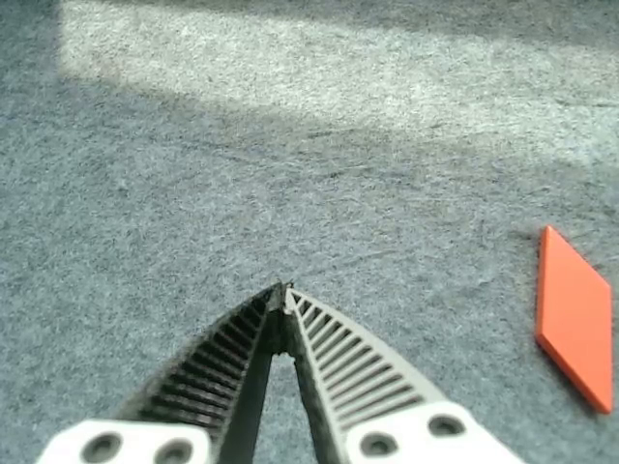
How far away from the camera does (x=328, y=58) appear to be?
0.249m

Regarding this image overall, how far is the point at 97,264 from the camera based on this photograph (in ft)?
0.684

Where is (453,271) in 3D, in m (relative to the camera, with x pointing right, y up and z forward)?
(0.063, -0.017, 0.190)

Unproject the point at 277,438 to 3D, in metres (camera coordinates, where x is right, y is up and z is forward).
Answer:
(-0.012, -0.079, 0.168)

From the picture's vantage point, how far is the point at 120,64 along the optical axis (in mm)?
262

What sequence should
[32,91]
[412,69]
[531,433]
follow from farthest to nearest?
[32,91], [412,69], [531,433]

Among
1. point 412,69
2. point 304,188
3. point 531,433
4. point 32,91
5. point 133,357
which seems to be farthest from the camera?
point 32,91

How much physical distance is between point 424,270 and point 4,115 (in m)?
0.250

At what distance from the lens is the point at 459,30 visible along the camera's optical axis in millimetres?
247

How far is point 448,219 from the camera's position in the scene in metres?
0.200

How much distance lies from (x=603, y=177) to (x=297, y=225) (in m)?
0.143

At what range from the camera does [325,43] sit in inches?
9.98

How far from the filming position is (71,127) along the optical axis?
0.803 ft

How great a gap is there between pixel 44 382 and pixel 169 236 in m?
0.081

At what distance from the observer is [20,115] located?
0.252 meters

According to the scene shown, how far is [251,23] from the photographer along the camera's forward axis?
26.7 cm

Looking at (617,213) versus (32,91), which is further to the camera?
(32,91)

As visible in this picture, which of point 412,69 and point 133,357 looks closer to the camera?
point 133,357

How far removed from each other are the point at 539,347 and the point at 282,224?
0.120 meters

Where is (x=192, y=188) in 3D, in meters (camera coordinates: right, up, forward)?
(-0.059, 0.022, 0.221)

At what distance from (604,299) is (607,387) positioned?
0.033 m

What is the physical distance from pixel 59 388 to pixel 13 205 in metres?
0.102
